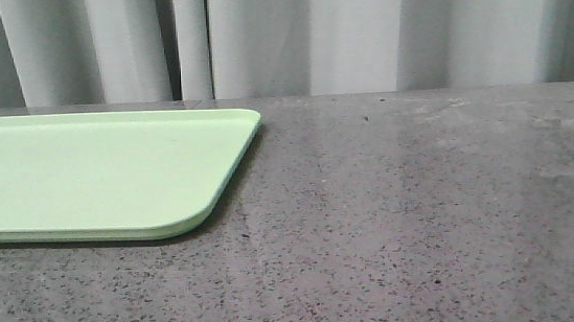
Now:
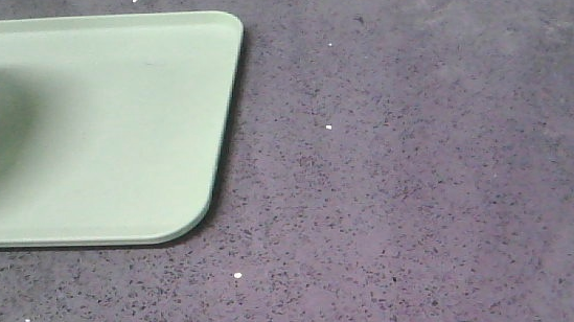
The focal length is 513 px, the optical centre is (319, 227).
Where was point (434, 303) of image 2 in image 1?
[437, 282]
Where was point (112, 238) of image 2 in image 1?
[108, 232]
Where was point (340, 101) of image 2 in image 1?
[345, 160]
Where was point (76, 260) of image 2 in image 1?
[67, 255]
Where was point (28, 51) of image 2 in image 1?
[67, 133]
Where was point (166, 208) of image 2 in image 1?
[167, 219]
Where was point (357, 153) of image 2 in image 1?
[358, 187]
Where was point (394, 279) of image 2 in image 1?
[394, 265]
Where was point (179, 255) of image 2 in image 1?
[172, 251]
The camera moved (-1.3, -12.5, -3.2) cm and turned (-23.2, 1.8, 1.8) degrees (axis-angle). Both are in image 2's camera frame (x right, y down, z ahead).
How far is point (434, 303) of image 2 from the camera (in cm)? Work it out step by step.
Same point in image 1: (437, 282)
Lens distortion: small
Corrected for the turn = (437, 282) rotated by (23.2, -1.8, -1.8) degrees = (423, 66)
Shift in y = 66 − 303 = -237 px
Pixels from centre = 66 − 227 = -161 px
Depth = (focal length × move down − pixels from centre × move ahead) / shift = (513 × (-12.5) − (-161) × (-3.2)) / (-237) = (-6412.5 − 515.2) / (-237) = -6927.7 / (-237) = 29.2 cm
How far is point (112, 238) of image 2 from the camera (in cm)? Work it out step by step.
Same point in image 1: (108, 232)
Lens distortion: small
Corrected for the turn = (108, 232) rotated by (23.2, -1.8, -1.8) degrees = (67, 19)
Shift in y = 19 − 238 = -219 px
Pixels from centre = 19 − 227 = -208 px
Depth = (focal length × move down − pixels from centre × move ahead) / shift = (513 × (-12.5) − (-208) × (-3.2)) / (-219) = (-6412.5 − 665.6) / (-219) = -7078.1 / (-219) = 32.3 cm
